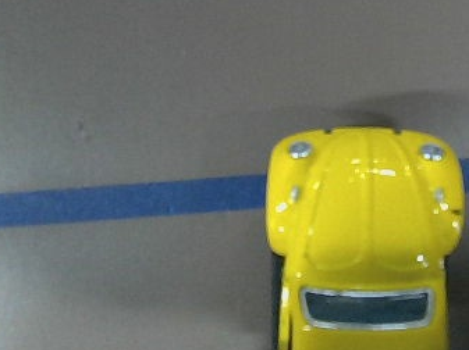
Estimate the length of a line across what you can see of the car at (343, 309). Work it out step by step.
Real size ≈ 3.9 cm
Edges: (277, 309), (446, 309)
Size in the image = 446 − 277 = 169 px
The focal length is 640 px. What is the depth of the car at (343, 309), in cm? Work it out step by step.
Distance = focal length × real size / size in the image = 640 × 3.9 / 169 = 14.8 cm
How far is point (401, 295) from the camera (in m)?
0.14
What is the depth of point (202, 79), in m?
0.18
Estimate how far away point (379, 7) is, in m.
0.18
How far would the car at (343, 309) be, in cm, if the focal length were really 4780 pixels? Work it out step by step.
Distance = focal length × real size / size in the image = 4780 × 3.9 / 169 = 110.3 cm
